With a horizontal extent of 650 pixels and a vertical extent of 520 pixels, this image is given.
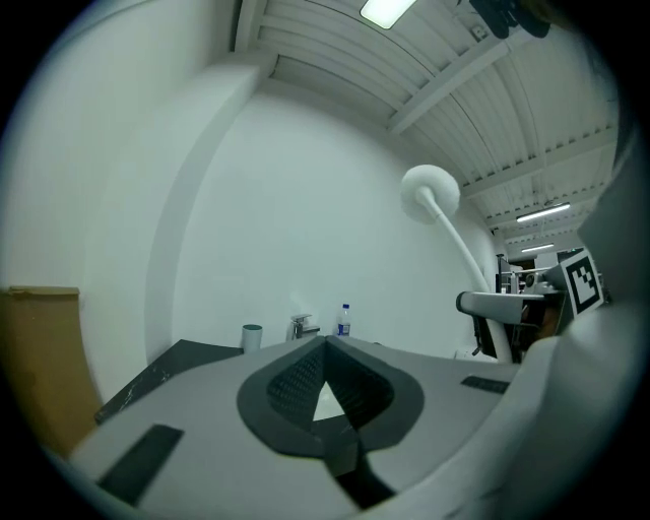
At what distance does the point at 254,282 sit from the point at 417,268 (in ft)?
3.879

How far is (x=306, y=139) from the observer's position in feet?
2.997

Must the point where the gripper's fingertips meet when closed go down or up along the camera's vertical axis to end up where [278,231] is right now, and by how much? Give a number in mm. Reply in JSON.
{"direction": "up", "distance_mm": 202}

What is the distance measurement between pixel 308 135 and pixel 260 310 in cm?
118.3

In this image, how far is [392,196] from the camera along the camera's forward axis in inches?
45.68

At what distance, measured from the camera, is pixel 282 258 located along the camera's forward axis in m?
0.759

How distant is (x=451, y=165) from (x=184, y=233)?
332.1 centimetres

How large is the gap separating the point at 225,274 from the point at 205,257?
129 mm

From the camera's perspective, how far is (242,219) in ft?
2.292

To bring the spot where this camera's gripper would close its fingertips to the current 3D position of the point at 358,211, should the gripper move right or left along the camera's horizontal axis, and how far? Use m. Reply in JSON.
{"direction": "right", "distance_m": 0.201}

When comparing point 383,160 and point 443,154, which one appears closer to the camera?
point 383,160

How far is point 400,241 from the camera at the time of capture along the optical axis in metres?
1.107

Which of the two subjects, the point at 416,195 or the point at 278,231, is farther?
the point at 278,231

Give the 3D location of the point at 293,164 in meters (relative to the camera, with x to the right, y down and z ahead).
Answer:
(-0.209, -0.595, 0.850)

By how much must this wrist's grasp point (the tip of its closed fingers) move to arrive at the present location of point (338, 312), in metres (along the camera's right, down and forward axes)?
(0.059, 0.243, 0.725)

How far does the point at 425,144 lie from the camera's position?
166.5 centimetres

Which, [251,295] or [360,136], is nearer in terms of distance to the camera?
[251,295]

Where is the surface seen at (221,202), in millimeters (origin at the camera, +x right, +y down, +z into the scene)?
(-532, -291, 664)

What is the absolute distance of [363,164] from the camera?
42.95 inches

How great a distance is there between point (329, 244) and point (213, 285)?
63.4cm

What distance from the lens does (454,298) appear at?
1.351 metres

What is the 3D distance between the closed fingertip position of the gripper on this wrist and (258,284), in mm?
680

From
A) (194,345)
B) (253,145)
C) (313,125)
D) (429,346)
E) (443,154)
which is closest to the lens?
(194,345)

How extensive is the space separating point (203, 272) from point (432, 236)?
5.757 feet

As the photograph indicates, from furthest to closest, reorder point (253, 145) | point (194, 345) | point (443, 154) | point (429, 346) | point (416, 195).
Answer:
point (443, 154) → point (429, 346) → point (253, 145) → point (194, 345) → point (416, 195)

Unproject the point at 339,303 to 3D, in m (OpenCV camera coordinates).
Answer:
(0.073, 0.246, 0.845)

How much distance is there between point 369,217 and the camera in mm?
1019
